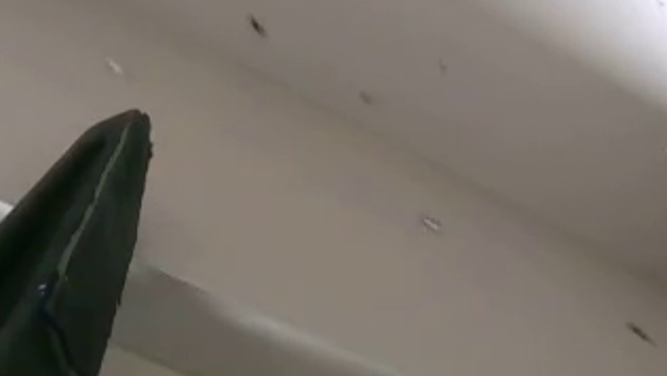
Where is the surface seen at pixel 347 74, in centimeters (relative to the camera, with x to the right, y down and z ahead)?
(0.5, -4.0, 24.0)

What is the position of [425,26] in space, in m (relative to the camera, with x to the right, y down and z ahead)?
(0.032, -0.055, 0.233)

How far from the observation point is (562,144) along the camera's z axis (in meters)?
0.244

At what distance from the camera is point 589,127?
24.1 cm

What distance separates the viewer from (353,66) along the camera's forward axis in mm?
239

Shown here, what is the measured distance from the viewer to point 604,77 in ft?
0.775

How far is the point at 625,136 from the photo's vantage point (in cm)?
24.1

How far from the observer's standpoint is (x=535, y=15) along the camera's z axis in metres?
0.230

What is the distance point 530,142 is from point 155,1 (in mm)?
139

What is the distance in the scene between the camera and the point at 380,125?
9.64 inches

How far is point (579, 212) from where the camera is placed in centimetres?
24.7

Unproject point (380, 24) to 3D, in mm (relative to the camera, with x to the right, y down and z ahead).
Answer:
(17, -56, 234)

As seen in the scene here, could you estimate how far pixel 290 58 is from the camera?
239 mm
